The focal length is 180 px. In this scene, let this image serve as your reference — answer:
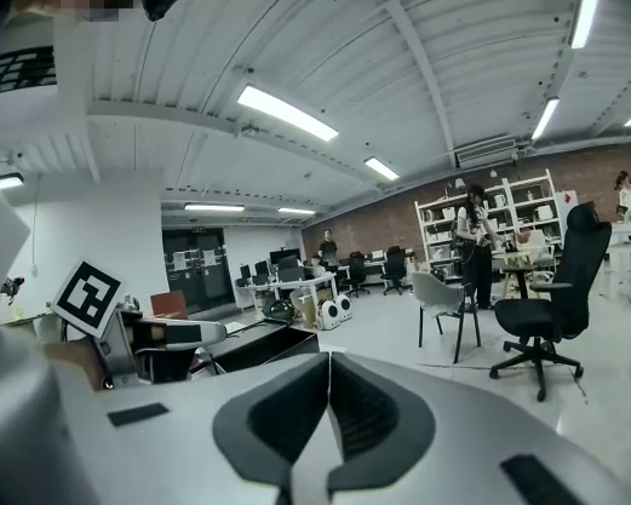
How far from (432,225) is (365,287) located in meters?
2.720

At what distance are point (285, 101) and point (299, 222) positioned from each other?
488.2 centimetres

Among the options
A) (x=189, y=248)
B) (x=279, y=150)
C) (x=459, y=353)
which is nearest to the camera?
(x=459, y=353)

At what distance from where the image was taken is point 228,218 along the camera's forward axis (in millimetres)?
4919

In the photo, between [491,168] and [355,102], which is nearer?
[355,102]

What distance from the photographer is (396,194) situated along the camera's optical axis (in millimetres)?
4899

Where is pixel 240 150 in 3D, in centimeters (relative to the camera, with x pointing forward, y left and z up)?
(269.6, 122.6, 164.9)

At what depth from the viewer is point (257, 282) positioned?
4.470m

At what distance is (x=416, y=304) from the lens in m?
2.890

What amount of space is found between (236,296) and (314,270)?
2932 millimetres

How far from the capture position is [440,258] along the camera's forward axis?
11.906 feet

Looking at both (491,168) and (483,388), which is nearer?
(483,388)

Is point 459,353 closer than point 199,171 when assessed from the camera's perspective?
Yes

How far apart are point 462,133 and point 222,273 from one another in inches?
259.23

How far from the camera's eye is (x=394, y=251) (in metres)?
4.432

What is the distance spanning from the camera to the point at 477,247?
175.4 centimetres

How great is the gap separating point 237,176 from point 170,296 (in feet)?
8.298

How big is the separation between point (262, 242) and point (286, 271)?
2532 mm

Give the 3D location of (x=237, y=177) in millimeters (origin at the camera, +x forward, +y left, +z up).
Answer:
(3522, 1595, 1544)

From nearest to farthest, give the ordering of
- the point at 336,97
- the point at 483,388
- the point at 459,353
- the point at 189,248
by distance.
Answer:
the point at 483,388 → the point at 459,353 → the point at 336,97 → the point at 189,248

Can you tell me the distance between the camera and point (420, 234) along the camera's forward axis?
14.662ft

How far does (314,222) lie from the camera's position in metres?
6.818

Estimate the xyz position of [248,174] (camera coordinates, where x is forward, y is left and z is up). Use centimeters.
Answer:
(353.9, 136.9, 158.8)
